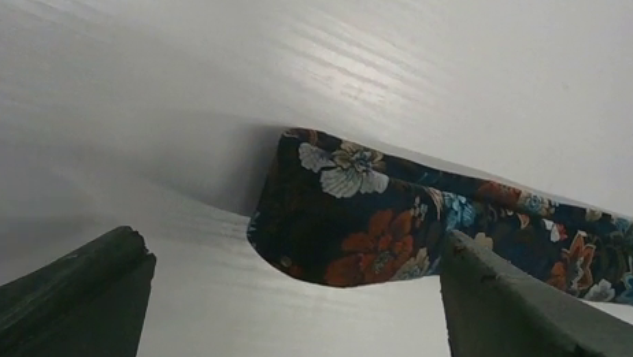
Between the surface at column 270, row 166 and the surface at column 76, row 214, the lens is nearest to the surface at column 76, row 214.
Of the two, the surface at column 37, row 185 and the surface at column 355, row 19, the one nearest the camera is the surface at column 37, row 185.
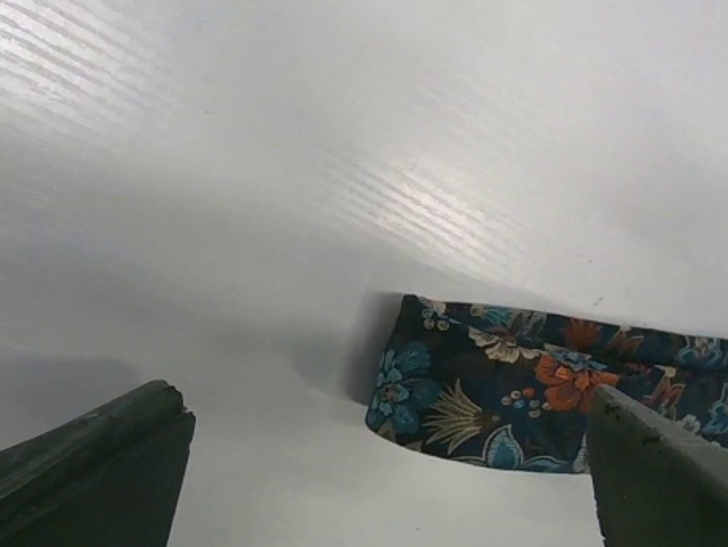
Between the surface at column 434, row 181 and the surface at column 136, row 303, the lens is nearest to the surface at column 136, row 303.
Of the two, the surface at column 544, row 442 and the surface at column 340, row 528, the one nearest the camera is the surface at column 544, row 442.
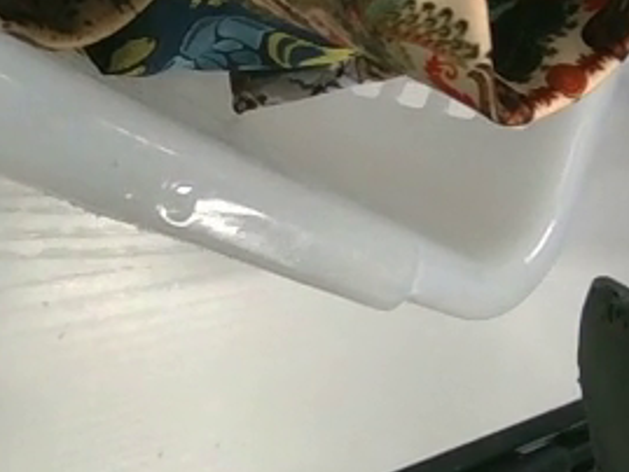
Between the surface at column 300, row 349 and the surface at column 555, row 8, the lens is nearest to the surface at column 555, row 8.
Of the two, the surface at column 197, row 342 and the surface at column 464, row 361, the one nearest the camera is the surface at column 197, row 342.
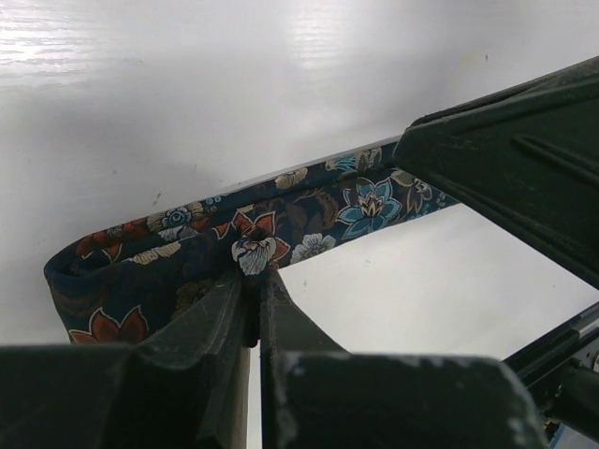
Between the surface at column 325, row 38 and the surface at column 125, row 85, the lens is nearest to the surface at column 125, row 85.
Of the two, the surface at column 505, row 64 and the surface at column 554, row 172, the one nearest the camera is the surface at column 554, row 172.
